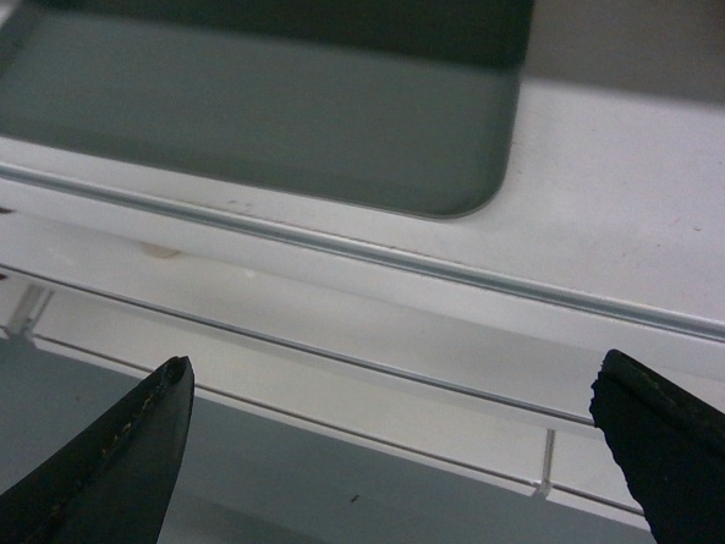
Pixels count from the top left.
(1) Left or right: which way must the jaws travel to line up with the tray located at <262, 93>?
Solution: Left
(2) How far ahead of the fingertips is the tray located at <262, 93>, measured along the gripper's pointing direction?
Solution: About 24.5 centimeters
